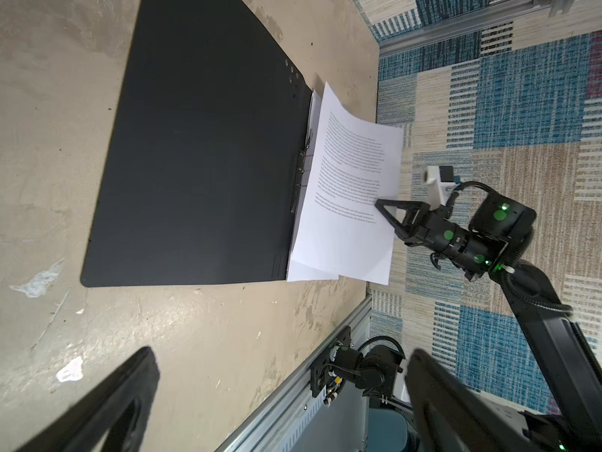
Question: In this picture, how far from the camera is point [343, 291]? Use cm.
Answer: About 64.0cm

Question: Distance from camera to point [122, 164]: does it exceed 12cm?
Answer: Yes

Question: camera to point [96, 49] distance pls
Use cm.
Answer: About 18.0cm

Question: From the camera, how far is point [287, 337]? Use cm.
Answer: About 43.9cm

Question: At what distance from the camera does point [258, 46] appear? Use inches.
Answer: About 12.5in

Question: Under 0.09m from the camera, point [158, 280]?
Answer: No

